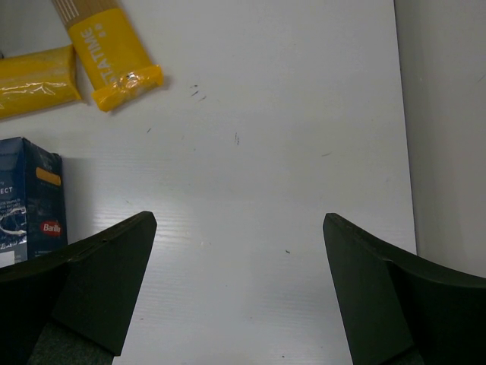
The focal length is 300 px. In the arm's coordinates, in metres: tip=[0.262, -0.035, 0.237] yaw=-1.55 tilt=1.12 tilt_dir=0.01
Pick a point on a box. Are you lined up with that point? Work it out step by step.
Box: pixel (33, 212)
Where the gripper would land, going straight down: (241, 242)
Offset right in the image ≈ -0.215 m
Offset up in the image ≈ 0.025 m
Image right, in the arm's axes = (cos(yaw), sin(yaw)) = (cos(-1.55), sin(-1.55)) = (0.021, -1.000)
Image up, in the arm's axes = (-sin(yaw), cos(yaw)) = (1.000, 0.021)
Move = offset right × image right + offset up × image up = -0.215 × (0.021, -1.000) + 0.025 × (1.000, 0.021) = (0.020, 0.216) m
Target = tip + move = (0.262, -0.035) + (0.020, 0.216) = (0.282, 0.181) m
Length of the move = √(0.020² + 0.216²) = 0.217 m
Lined up (within 0.02 m)? 0.217 ≥ 0.02, so no
